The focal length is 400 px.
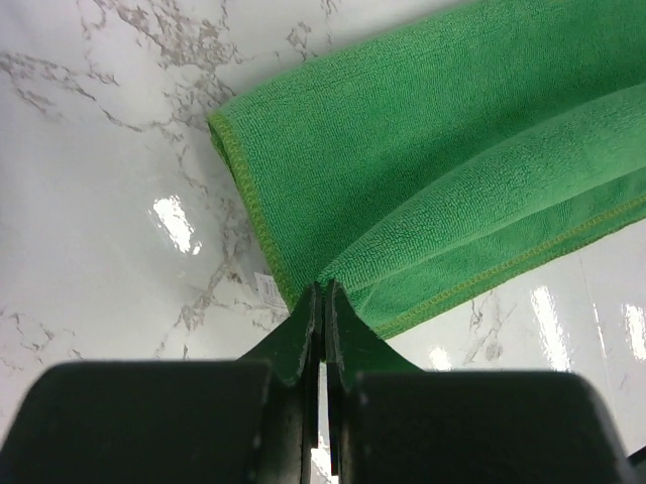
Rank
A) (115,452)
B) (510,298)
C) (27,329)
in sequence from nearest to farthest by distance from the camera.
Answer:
(115,452)
(27,329)
(510,298)

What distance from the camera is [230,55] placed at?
0.180 meters

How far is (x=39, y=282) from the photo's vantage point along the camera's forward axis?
0.184m

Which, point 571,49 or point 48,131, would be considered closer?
point 48,131

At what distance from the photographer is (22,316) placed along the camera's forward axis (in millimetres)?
186

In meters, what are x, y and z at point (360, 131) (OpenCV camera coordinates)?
(0.015, -0.051, 0.180)

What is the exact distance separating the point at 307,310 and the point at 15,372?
0.173 metres

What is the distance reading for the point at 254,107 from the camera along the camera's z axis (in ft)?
0.547

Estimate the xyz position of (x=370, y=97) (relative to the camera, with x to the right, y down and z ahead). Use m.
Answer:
(0.019, -0.067, 0.180)

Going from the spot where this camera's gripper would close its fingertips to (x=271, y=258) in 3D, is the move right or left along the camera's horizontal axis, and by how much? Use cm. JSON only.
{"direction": "left", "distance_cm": 2.3}

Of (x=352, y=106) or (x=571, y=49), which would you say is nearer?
(x=352, y=106)

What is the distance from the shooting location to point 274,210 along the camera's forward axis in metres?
0.170

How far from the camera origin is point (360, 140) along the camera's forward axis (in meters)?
0.181

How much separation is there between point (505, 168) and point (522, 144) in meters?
0.016

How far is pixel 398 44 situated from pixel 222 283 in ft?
0.475

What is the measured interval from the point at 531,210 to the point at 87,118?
0.198m

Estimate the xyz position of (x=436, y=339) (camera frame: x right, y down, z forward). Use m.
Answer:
(0.068, 0.060, 0.248)

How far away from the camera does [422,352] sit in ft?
0.814

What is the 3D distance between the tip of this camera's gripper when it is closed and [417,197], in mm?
57

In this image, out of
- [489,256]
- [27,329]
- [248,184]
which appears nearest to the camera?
[248,184]

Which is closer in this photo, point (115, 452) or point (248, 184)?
point (115, 452)

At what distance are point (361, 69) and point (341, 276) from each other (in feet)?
0.316

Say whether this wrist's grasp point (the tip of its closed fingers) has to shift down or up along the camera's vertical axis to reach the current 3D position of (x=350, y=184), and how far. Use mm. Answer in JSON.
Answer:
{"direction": "up", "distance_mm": 46}

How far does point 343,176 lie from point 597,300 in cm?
21.5

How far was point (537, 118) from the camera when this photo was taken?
0.204 metres

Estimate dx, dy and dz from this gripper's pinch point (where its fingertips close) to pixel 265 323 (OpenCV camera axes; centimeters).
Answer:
(-3.3, 2.5, 6.8)

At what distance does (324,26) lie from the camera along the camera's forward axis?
0.612ft
